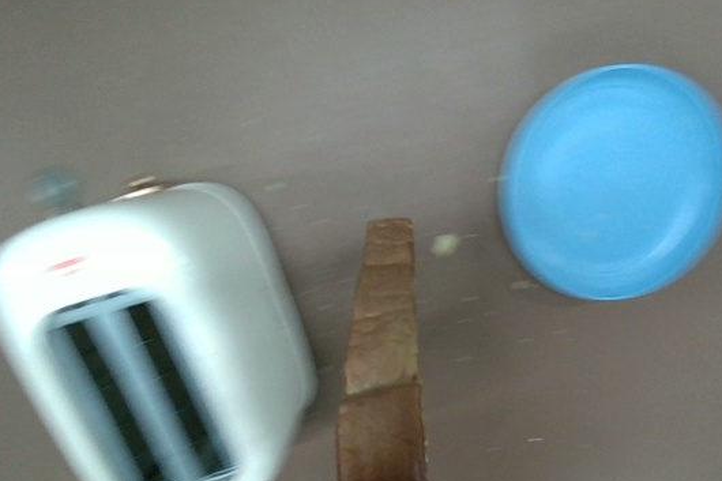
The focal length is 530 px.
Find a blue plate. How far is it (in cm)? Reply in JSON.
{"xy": [617, 190], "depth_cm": 47.0}
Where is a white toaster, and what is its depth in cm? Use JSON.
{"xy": [147, 326], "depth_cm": 33.7}
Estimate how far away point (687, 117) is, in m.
0.448
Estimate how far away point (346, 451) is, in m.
0.129
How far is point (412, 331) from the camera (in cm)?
16.6
